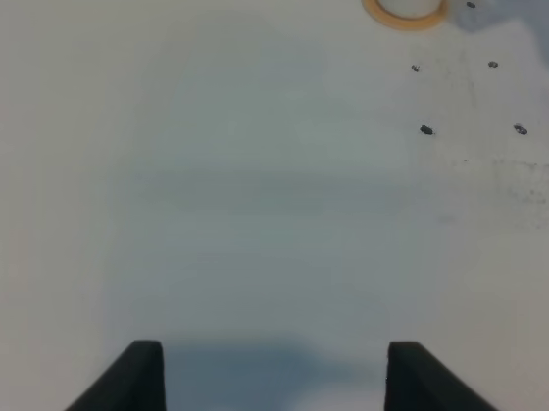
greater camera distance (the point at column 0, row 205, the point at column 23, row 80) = point at column 23, row 80
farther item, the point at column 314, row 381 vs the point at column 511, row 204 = point at column 511, row 204
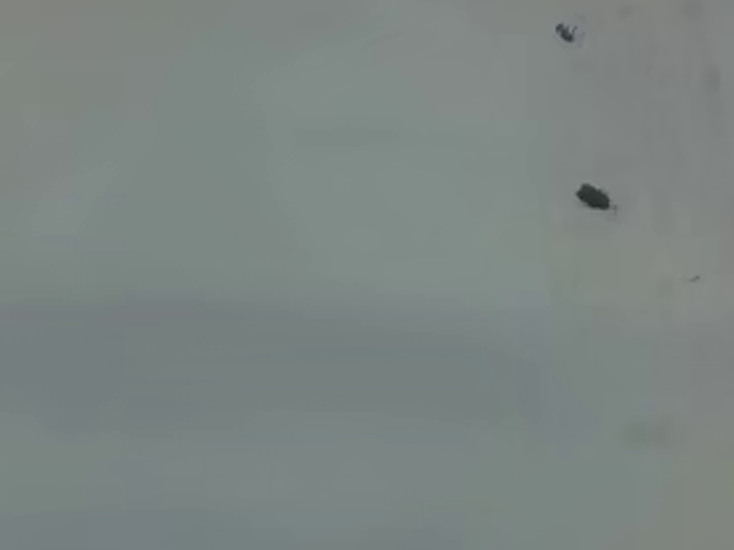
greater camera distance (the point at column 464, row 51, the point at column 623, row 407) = point at column 464, row 51
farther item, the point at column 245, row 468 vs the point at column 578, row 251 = point at column 578, row 251
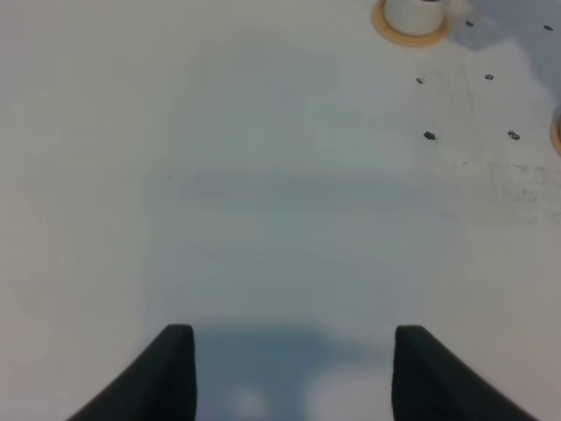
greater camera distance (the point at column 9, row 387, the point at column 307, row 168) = point at column 307, row 168
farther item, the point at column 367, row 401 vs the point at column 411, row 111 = point at column 411, row 111
